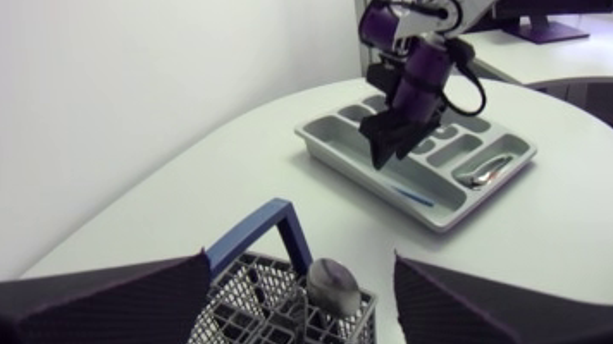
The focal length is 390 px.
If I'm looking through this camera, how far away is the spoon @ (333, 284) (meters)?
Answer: ~0.245 meters
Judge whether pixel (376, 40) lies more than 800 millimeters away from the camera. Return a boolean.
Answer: False
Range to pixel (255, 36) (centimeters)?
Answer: ~99.3 centimeters
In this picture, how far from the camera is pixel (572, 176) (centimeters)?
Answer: ~56.4 centimeters
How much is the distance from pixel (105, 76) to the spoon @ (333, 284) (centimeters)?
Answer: ~64.8 centimeters
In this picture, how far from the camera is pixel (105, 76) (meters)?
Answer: ~0.676 meters
